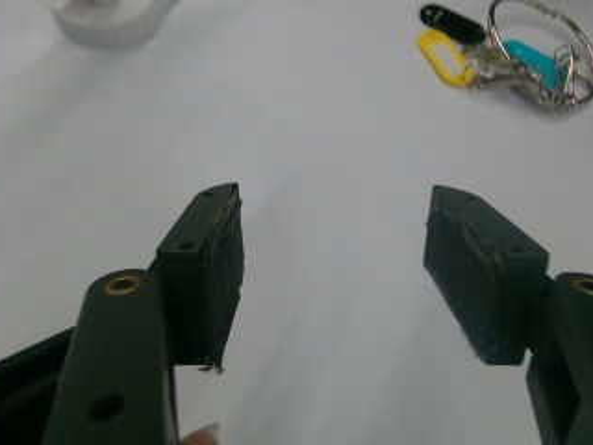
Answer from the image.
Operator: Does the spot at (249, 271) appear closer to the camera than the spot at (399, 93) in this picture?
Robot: yep
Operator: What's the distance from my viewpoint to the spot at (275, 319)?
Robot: 18.0 cm
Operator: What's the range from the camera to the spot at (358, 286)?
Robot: 19.0 cm
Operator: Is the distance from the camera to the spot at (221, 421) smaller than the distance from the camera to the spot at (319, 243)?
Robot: yep
